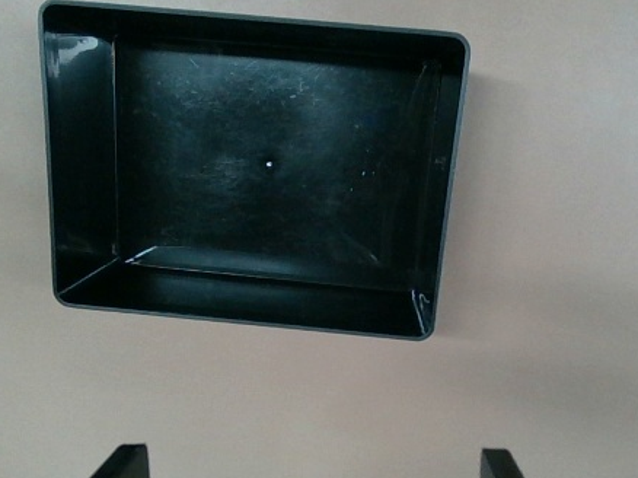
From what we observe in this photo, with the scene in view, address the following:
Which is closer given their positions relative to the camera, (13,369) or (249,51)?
(249,51)

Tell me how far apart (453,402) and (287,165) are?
0.984 ft

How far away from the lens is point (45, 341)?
0.614 meters

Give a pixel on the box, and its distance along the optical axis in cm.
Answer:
(251,24), 44.1 cm

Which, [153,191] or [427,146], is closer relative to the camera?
[427,146]

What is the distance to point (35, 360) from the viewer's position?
2.034ft

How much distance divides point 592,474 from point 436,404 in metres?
0.191

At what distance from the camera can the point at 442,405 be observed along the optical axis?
1.914ft

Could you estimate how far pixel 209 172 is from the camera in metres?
0.554

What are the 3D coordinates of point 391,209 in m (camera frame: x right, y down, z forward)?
(0.070, -0.029, 0.543)

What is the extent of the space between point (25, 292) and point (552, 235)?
539 millimetres

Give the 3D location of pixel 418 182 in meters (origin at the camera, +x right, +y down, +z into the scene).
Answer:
(0.095, -0.053, 0.535)

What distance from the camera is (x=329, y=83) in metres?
0.523

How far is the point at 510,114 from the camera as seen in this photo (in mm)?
512

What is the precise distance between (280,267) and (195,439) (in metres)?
0.222

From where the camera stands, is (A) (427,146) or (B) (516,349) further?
(B) (516,349)

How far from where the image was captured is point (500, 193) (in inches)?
20.82

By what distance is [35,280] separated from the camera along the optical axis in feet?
1.964
